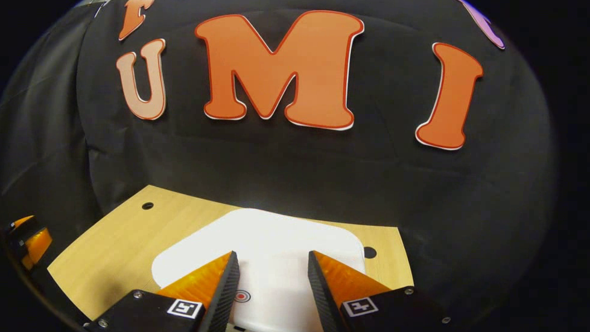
The spot at 353,127 or the spot at pixel 369,253, which one's closer? The spot at 353,127
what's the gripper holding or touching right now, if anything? Nothing clearly held; white object between the fingers
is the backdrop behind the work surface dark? Yes, it's dark.
What's the depth of the spot at 119,73 in this frame (metres)? 0.397 m
Does the table at pixel 105,258 sit beyond the 0.2 m mark from the camera? True or false? True
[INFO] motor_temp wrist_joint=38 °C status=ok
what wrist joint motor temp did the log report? The log reported a wrist joint motor temperature of 38 °C.
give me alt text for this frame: Wrist-camera view of an open gripper with orange fingers over a white object on a wooden surface, with large letters on a black cloth behind.
